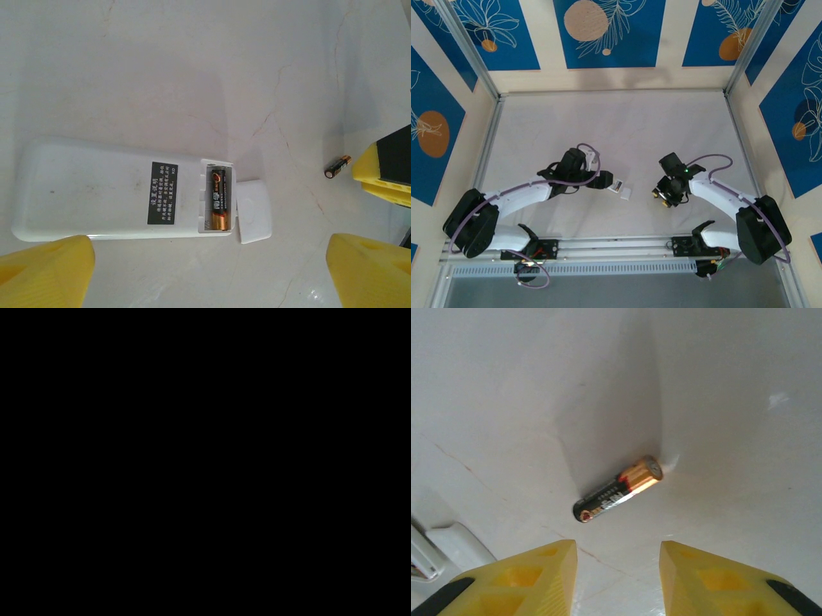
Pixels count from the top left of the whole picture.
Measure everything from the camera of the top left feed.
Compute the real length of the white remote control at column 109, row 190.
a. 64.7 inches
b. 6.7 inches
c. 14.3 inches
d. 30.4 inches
b.
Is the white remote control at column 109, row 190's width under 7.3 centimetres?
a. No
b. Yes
b.
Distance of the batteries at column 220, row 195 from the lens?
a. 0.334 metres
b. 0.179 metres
b.
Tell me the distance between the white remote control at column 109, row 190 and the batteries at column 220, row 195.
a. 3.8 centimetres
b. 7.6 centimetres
b.
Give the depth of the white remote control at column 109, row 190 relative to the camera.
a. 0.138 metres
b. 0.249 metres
a.
